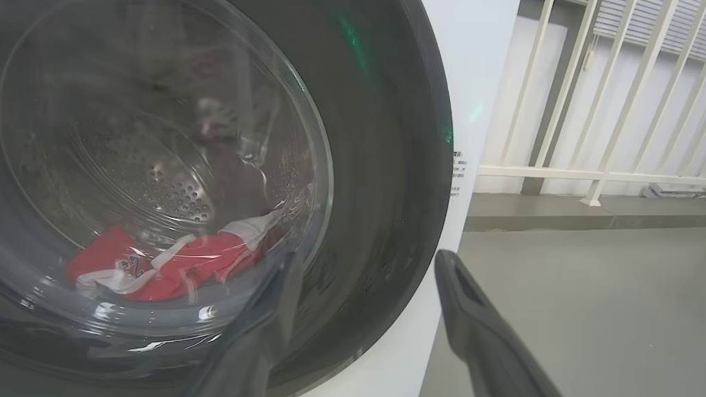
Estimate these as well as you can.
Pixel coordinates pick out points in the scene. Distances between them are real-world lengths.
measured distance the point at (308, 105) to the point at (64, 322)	11.5 in
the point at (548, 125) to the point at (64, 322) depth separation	40.3 in
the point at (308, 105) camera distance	10.6 in
